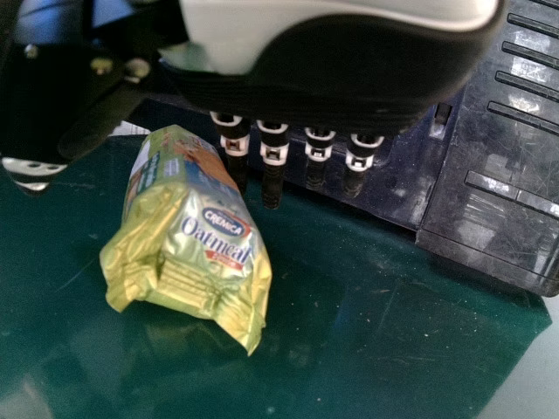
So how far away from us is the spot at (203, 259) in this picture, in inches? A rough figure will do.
approximately 4 in
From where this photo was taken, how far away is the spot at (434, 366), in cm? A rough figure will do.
approximately 11 cm
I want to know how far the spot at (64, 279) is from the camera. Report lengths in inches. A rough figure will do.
approximately 4 in
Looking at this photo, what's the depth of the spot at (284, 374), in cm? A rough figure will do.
approximately 9 cm
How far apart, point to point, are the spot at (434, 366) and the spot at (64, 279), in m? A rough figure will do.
approximately 0.15 m
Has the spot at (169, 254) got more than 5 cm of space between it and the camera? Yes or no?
yes
